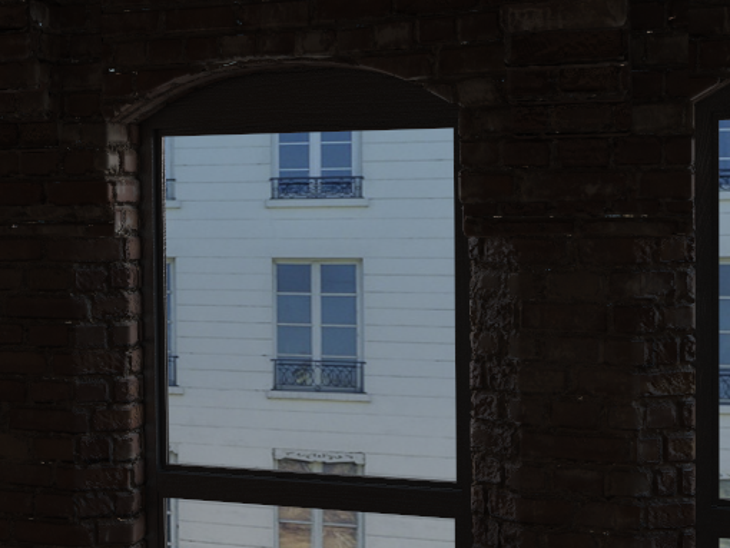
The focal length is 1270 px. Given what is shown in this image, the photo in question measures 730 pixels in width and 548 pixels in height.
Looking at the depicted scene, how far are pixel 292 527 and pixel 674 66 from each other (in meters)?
1.55

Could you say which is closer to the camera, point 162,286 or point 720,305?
point 720,305

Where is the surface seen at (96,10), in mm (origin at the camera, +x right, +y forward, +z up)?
(-703, 3269, 690)

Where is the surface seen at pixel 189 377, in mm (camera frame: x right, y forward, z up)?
(-489, 3519, -287)

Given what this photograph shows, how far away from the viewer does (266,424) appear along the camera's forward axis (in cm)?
347

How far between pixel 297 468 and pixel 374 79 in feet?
3.50

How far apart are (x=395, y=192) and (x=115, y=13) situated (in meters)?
0.87

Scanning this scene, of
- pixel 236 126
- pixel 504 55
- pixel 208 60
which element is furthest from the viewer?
pixel 236 126

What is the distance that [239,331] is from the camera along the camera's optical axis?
3.47 metres

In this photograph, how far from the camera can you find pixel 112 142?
3.32 meters

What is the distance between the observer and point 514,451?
3096 mm

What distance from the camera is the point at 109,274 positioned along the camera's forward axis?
11.2 ft

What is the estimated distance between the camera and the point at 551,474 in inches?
121

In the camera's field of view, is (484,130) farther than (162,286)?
No

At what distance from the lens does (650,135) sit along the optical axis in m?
2.91

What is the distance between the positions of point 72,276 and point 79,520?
0.66 metres

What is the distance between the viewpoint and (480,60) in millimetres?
3008

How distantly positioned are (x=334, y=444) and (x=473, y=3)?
122 cm

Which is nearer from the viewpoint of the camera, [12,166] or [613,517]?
[613,517]

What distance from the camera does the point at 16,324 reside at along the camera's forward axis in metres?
3.44

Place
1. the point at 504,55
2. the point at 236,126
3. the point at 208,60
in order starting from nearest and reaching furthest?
the point at 504,55
the point at 208,60
the point at 236,126

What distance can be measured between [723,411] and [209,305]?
1364 millimetres

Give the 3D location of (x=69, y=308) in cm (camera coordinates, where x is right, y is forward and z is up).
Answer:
(-80, 339, -9)
